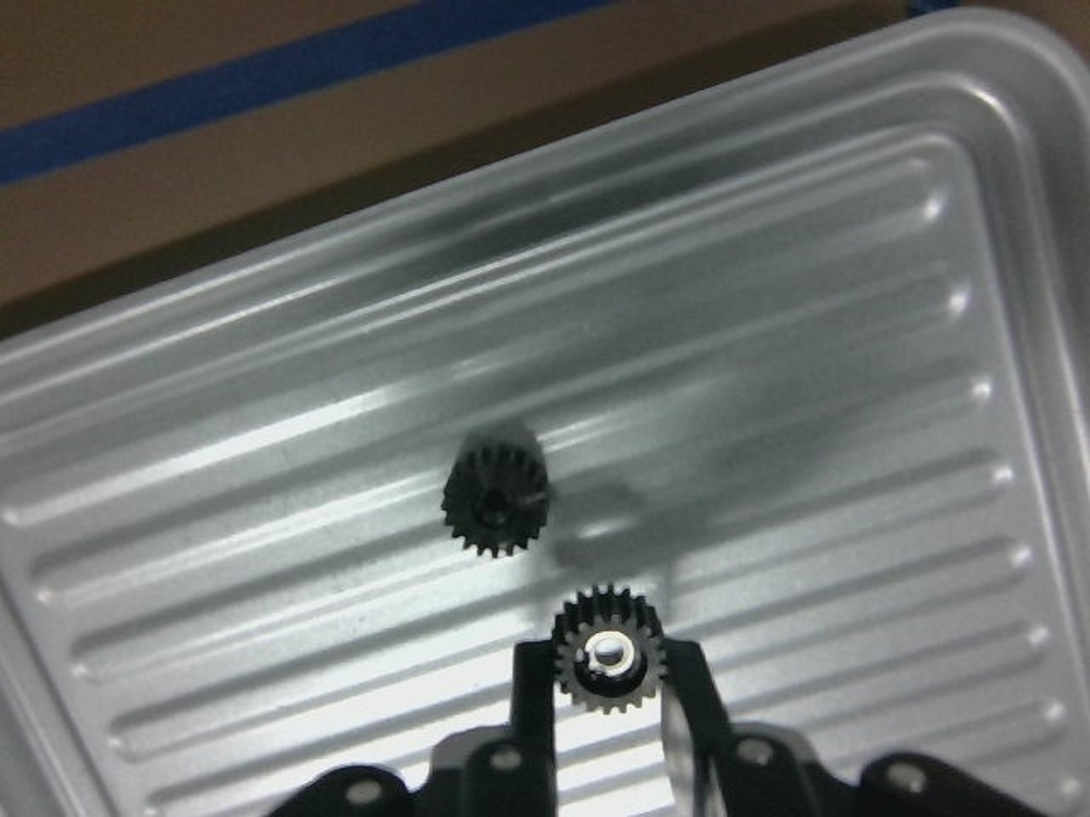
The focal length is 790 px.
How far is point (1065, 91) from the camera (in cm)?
14.1
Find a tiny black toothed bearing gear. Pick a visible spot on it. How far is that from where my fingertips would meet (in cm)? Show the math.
Where the fingertips would meet: pixel (606, 693), depth ≈ 16.0 cm
Tiny black toothed bearing gear: pixel (607, 634), depth ≈ 14.7 cm
Forward = object depth - fingertip depth = 14.7 - 16.0 = -1.3 cm
Right of the fingertips ≈ -0.1 cm
Down from the fingertips ≈ -1.6 cm
Total distance = √(forward² + right² + down²) = √((-1.3)² + (-0.1)² + (-1.6)²) = 2.1 cm
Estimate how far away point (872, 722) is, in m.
0.175
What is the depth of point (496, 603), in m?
0.171
